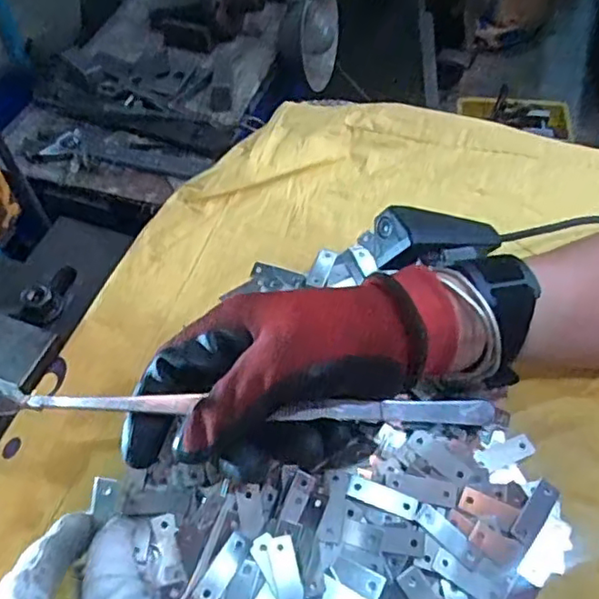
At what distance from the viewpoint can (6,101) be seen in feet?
3.740

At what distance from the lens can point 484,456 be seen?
335 mm

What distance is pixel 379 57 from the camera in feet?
4.467

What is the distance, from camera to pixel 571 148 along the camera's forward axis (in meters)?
0.464

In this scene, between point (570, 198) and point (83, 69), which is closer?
point (570, 198)

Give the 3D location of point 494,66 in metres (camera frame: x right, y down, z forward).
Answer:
(0.477, -0.571, 1.539)

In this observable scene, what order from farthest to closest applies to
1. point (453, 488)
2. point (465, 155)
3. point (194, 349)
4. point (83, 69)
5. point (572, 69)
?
1. point (572, 69)
2. point (83, 69)
3. point (465, 155)
4. point (453, 488)
5. point (194, 349)

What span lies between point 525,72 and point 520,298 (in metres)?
1.459

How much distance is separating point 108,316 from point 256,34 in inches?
30.59

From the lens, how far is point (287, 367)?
0.261 metres

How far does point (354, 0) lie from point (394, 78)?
22.5 cm

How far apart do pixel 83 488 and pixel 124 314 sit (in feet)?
0.359

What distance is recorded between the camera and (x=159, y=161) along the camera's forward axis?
31.44 inches

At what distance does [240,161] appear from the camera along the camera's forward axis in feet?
1.495

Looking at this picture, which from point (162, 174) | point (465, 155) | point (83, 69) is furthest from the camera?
point (83, 69)

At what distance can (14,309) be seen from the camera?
411mm

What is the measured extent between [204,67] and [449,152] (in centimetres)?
54.9

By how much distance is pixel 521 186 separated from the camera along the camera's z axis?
0.441m

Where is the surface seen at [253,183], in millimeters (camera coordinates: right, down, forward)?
(-34, -84, 446)

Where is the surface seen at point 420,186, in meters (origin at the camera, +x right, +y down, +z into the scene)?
(0.085, -0.080, 0.440)

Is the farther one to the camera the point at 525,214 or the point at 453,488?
the point at 525,214

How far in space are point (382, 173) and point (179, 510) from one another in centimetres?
27.6

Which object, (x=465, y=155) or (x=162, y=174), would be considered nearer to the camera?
(x=465, y=155)
